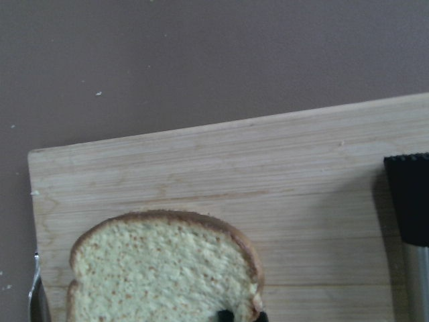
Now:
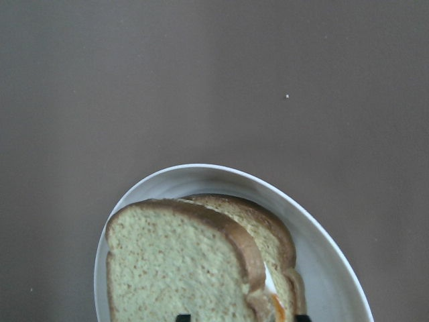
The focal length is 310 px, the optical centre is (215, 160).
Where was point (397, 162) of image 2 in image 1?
out of view
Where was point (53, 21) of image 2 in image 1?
out of view
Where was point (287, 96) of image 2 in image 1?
out of view
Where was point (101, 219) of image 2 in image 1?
out of view
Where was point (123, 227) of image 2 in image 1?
moved
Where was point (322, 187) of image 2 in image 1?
out of view
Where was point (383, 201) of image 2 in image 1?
out of view
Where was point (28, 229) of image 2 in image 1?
out of view
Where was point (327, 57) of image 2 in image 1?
out of view
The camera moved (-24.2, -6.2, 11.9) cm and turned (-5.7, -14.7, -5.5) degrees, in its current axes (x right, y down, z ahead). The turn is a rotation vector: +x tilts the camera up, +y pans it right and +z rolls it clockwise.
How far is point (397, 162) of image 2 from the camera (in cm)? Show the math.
Same point in image 1: out of view, so can't triangulate
Estimated depth ≈ 16.5 cm
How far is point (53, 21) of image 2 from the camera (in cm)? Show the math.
Same point in image 1: out of view, so can't triangulate
Estimated depth ≈ 29.4 cm
